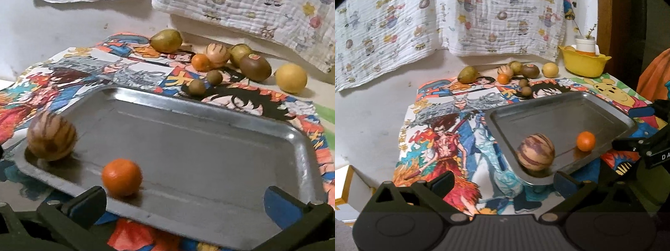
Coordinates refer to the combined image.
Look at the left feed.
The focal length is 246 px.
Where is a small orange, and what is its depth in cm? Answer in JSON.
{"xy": [122, 177], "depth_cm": 19.0}
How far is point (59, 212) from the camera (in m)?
0.078
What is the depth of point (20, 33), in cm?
74.7
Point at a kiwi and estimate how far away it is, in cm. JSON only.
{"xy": [255, 66], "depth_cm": 43.4}
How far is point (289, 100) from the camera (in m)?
0.402
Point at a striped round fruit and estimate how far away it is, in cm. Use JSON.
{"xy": [51, 138], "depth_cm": 20.3}
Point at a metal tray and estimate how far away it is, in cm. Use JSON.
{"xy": [307, 146], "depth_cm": 26.9}
